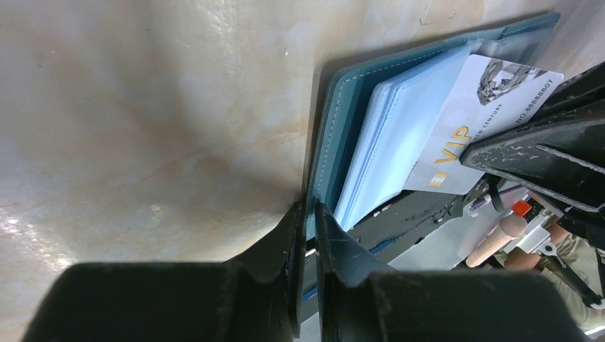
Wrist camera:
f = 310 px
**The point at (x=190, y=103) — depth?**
Estimated at 8.1 cm.

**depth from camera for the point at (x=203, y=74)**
The camera is 7.8 cm from the point at (x=203, y=74).

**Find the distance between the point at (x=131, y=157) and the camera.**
I'd estimate 8.2 cm.

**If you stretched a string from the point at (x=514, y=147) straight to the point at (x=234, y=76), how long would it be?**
Close to 15.3 cm.

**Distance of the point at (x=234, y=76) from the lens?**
The depth is 8.4 cm.

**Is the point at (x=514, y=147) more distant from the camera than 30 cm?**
No

